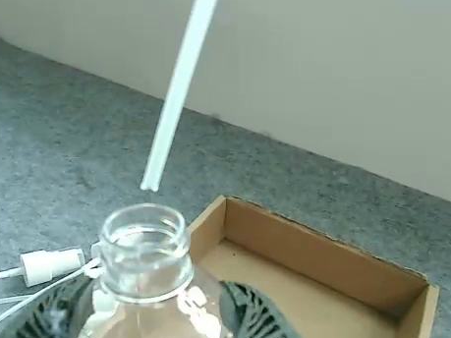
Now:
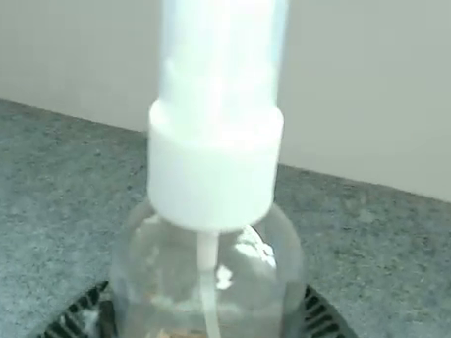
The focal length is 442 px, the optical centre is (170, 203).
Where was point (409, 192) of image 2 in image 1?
[374, 173]
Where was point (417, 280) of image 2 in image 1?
[364, 215]
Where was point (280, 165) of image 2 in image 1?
[295, 147]
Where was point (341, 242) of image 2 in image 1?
[325, 191]
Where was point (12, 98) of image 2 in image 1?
[118, 81]
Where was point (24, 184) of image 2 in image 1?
[130, 133]
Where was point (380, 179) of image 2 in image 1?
[358, 163]
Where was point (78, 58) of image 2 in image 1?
[173, 60]
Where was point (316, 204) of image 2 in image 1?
[314, 171]
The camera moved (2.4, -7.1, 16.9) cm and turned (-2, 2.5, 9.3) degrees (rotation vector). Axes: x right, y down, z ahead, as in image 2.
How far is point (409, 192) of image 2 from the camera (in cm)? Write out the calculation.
Same point in image 1: (374, 173)
Lens distortion: small
Without the rotation = (374, 173) rotated by (2, -2.5, -9.3) degrees = (343, 128)
Disparity in x = 343 - 409 = -66 px
Pixels from centre = 343 - 170 = 173 px
Depth = (focal length * move right - pixels from centre * move ahead) / disparity = (442 * 2.4 - 173 * 16.9) / (-66) = (1060.8 - 2923.7) / (-66) = -1862.9 / (-66) = 28.2 cm
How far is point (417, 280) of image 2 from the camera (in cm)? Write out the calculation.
Same point in image 1: (364, 215)
Lens distortion: small
Without the rotation = (364, 215) rotated by (2, -2.5, -9.3) degrees = (340, 170)
Disparity in y = 170 - 280 = -110 px
Pixels from centre = 170 - 203 = -33 px
Depth = (focal length * move down - pixels from centre * move ahead) / disparity = (442 * (-7.1) - (-33) * 16.9) / (-110) = (-3138.2 - (-557.7)) / (-110) = -2580.5 / (-110) = 23.5 cm
